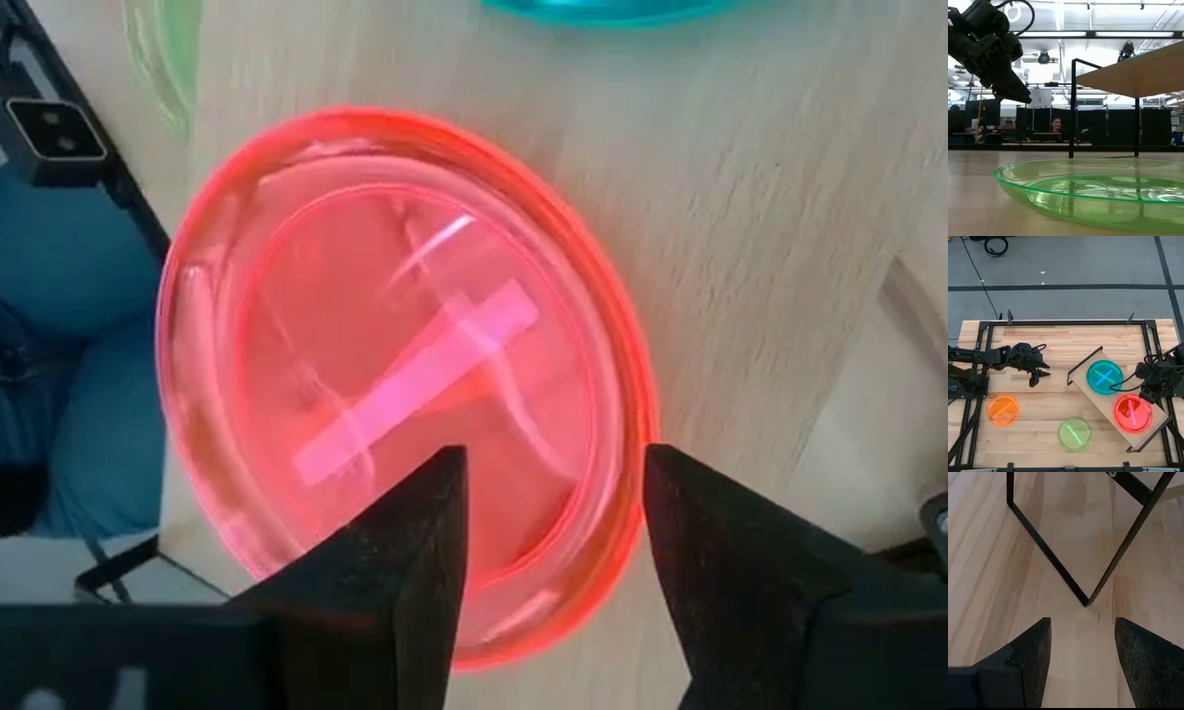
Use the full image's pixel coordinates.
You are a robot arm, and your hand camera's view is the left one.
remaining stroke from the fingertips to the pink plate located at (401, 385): 7.5 cm
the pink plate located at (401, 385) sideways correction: Left: 4.0 cm
